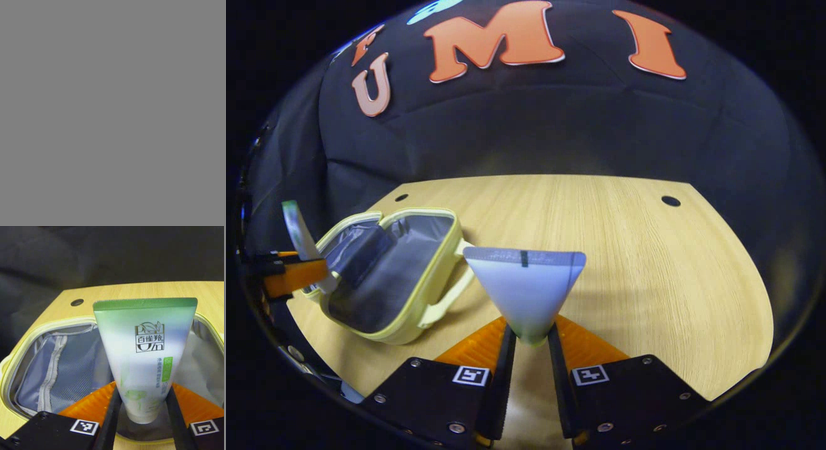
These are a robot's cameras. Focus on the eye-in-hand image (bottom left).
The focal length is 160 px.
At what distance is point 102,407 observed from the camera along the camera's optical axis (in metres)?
0.104

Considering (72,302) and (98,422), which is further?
(72,302)

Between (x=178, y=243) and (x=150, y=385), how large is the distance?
558mm

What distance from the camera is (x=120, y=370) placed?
94 mm

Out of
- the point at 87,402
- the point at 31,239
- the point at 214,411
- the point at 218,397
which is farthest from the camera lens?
the point at 31,239

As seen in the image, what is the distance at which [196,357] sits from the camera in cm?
27.6

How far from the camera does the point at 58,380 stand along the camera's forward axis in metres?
0.275

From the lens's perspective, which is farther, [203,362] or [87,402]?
[203,362]

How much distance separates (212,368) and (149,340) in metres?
0.237

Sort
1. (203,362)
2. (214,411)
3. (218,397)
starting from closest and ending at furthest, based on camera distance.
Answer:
(214,411)
(218,397)
(203,362)

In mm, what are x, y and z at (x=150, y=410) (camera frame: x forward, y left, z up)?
(126, -31, -78)

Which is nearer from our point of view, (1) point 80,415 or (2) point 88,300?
(1) point 80,415

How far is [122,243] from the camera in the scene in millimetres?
458

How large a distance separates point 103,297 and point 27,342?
0.361 meters

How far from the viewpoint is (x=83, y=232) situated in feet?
1.429

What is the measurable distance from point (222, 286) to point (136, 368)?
0.636 metres

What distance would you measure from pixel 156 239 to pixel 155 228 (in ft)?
0.163

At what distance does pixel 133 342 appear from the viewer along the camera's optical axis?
0.248 ft

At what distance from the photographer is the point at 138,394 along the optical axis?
0.350ft

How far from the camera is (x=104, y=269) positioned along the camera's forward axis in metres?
0.572

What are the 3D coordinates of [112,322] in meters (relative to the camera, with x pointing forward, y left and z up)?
(0.070, 0.000, 0.008)

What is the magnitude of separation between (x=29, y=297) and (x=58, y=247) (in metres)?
0.328

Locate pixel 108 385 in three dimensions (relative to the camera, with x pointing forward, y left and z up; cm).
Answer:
(14.2, 0.5, -5.2)
